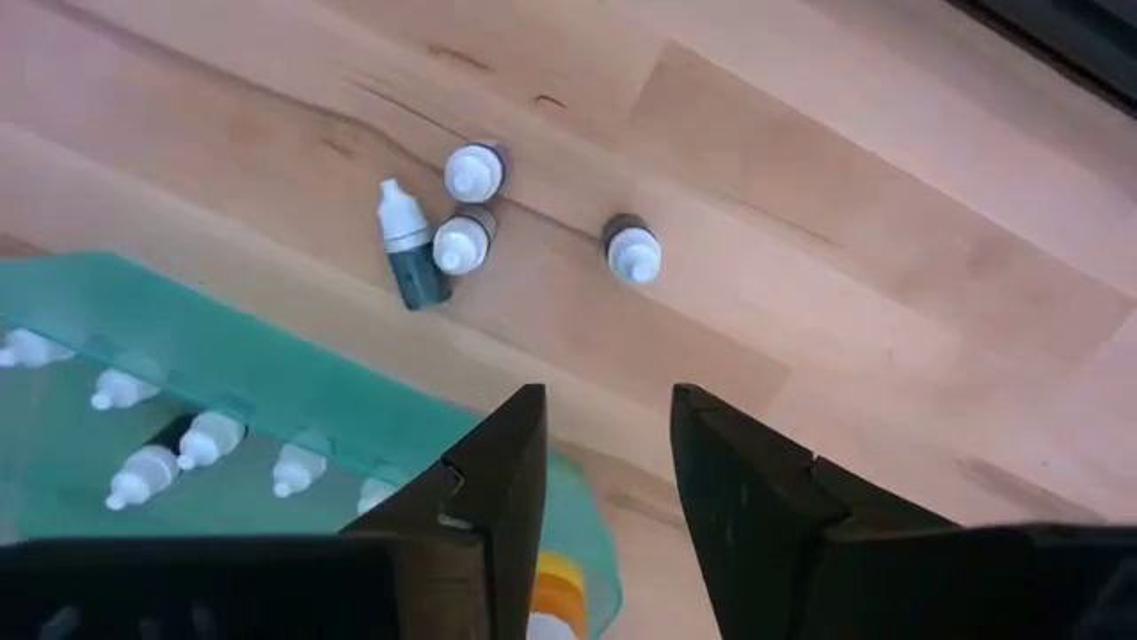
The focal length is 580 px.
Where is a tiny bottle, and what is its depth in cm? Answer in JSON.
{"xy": [464, 237], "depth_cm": 18.9}
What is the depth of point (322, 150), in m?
0.214
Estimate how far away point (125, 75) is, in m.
0.205
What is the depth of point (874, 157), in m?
0.215
